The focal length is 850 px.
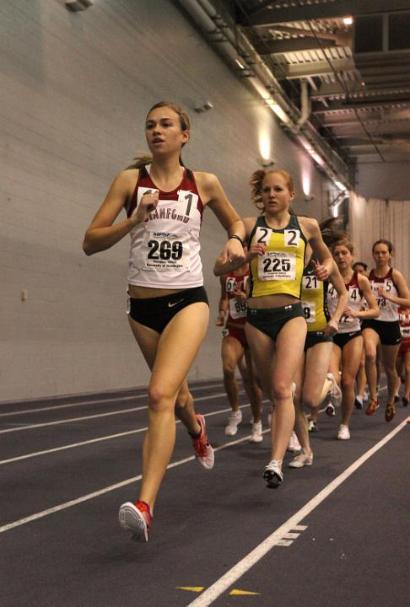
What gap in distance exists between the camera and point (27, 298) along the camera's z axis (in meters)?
12.3

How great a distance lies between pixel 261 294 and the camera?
5.85 meters

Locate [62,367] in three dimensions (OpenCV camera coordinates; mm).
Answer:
(-2244, 1013, 13344)

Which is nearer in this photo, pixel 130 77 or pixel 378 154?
pixel 130 77

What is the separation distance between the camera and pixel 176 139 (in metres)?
4.39

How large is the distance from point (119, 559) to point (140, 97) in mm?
13392

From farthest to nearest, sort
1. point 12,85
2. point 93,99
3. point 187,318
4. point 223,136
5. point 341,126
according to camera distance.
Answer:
1. point 341,126
2. point 223,136
3. point 93,99
4. point 12,85
5. point 187,318

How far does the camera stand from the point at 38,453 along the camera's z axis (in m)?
7.23

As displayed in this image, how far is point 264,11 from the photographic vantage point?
19.9m

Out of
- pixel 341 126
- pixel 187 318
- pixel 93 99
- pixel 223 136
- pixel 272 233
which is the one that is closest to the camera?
pixel 187 318

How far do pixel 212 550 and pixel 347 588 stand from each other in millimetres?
788

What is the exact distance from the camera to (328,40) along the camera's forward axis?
21.7 m

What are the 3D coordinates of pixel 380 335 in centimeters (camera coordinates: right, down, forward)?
(226, 42, 1099)

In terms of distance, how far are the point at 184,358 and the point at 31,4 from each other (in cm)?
959

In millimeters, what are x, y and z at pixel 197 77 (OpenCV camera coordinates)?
(-160, -5035, 18969)

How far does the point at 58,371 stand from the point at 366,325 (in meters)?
4.93

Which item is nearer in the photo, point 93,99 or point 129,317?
point 129,317

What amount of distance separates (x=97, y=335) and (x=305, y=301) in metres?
7.94

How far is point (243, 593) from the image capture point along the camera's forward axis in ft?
10.4

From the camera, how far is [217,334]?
2186 cm

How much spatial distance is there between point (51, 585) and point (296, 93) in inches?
984

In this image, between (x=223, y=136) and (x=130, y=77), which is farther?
(x=223, y=136)

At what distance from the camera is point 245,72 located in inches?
854
